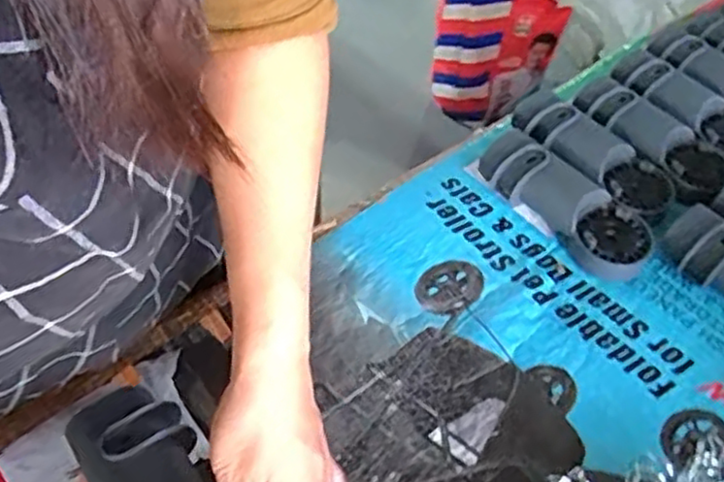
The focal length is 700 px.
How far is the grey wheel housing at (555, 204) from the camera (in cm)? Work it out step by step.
Endpoints: (489, 145), (641, 266)
Physical size ≈ 16.9 cm
Size in the image = √((641 − 489)² + (266 − 145)²) = 194 px
Distance = focal length × physical size / size in the image = 700 × 16.9 / 194 = 61.0 cm
